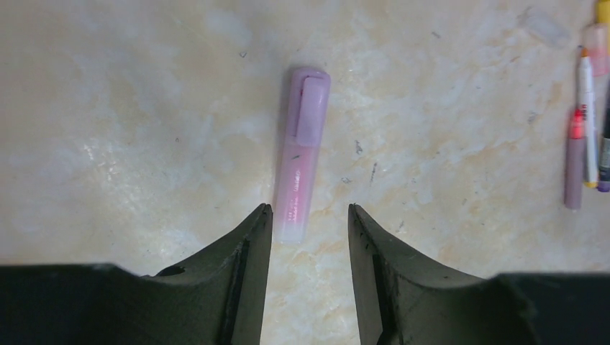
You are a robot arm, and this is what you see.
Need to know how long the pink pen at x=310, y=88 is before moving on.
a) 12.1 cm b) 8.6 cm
a) 12.1 cm
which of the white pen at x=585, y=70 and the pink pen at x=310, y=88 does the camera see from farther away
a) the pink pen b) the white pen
b) the white pen
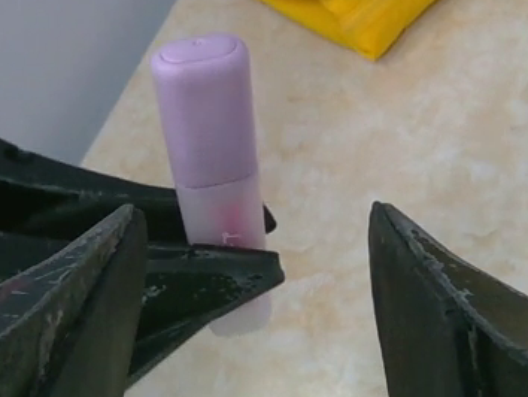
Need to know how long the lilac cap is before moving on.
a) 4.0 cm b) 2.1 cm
a) 4.0 cm
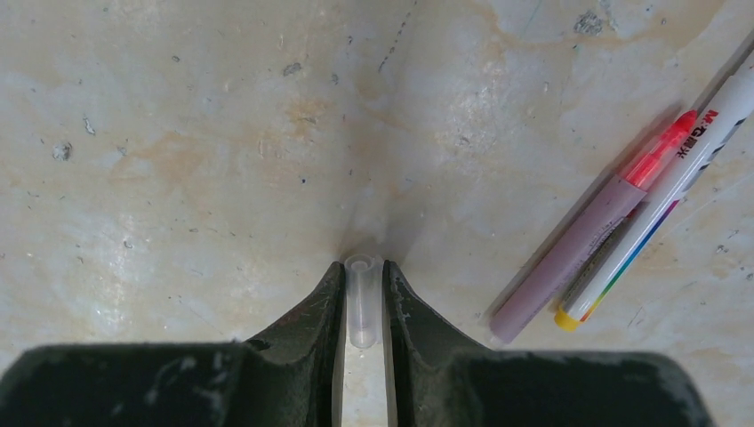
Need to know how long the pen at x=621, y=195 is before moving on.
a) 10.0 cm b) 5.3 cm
a) 10.0 cm
